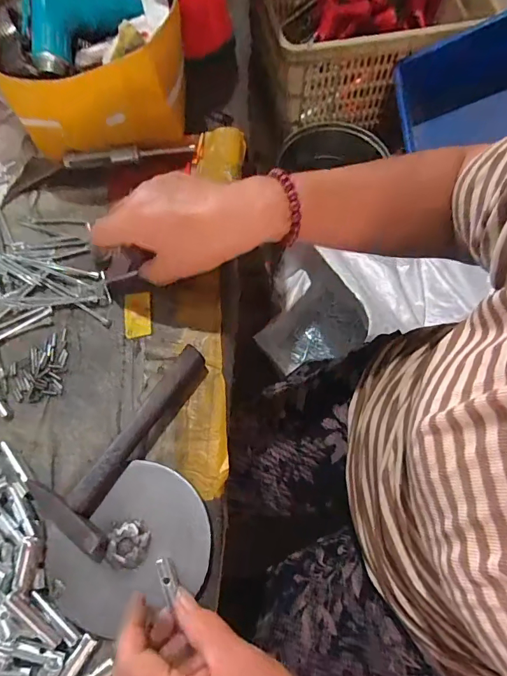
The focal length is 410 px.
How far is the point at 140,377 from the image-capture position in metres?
0.372

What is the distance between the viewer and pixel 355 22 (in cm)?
120.6

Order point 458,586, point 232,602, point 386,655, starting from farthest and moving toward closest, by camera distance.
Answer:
point 232,602
point 386,655
point 458,586

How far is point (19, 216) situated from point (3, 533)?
1.025 feet

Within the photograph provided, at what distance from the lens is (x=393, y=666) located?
0.389 m

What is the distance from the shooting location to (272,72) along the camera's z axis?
130.0 centimetres

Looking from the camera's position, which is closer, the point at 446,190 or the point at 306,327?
the point at 446,190

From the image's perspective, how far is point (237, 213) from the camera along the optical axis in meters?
0.330

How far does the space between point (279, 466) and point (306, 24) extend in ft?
4.542

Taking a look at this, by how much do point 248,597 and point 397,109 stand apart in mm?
1310

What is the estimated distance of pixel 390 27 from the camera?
45.01 inches

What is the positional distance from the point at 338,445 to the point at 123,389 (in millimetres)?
265

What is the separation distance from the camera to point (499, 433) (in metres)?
0.247

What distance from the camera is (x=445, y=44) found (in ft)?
3.539

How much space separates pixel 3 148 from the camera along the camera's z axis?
1.615ft

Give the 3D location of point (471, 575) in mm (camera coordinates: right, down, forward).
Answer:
(150, 164, 262)

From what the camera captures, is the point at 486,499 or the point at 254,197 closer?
the point at 486,499

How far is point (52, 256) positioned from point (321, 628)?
0.483 m

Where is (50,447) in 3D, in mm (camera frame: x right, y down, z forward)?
(-173, 96, 354)

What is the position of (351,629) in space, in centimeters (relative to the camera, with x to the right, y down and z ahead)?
(10.7, 31.7, 41.3)

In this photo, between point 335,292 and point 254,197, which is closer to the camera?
point 254,197

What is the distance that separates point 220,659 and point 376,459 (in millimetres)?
238

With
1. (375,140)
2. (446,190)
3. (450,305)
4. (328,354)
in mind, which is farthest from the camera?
(375,140)
